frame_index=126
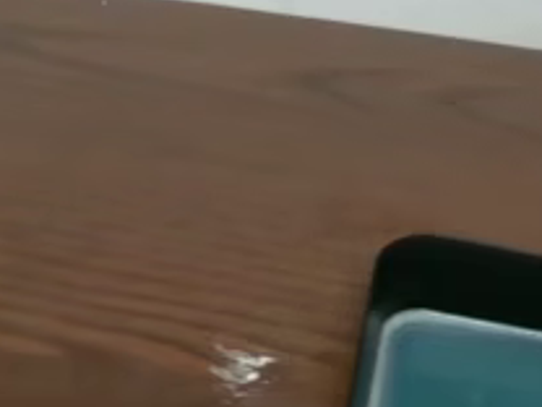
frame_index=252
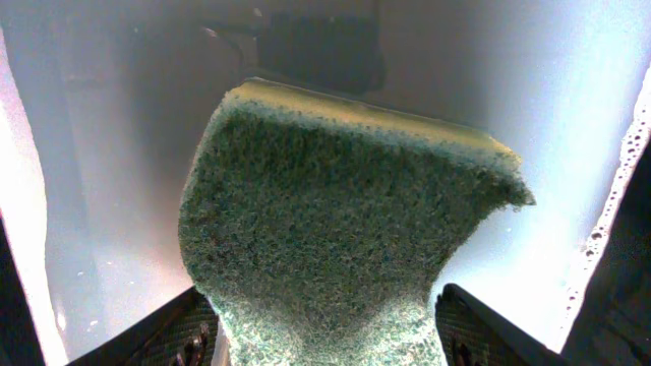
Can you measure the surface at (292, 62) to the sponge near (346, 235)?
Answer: 1.7 in
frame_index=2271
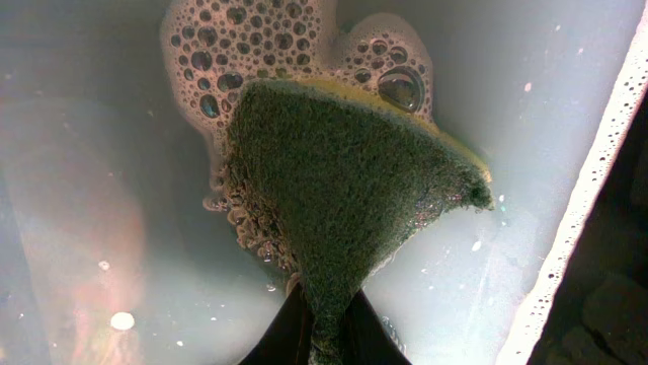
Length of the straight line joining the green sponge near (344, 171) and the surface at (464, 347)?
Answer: 3.4 in
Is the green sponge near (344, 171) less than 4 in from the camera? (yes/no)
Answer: yes
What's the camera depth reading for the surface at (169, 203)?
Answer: 3.4 in
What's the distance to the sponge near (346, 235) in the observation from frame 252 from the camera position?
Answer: 2.9 in
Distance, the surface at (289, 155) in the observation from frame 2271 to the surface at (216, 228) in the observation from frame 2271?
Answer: 1.3 in
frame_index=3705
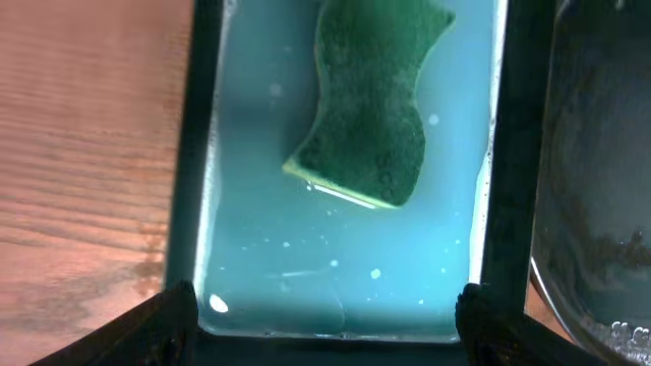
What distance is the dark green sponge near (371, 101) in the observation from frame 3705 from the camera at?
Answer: 6.9 in
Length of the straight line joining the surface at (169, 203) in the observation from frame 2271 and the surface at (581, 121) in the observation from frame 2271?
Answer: 4.5 in
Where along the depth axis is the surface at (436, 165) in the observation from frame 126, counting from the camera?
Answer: 18.0 in
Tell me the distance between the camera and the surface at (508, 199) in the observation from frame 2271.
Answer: 3.8 in
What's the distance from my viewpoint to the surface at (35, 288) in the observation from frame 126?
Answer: 14.1 in
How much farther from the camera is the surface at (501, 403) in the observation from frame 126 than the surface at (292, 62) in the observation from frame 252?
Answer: 9.3 in
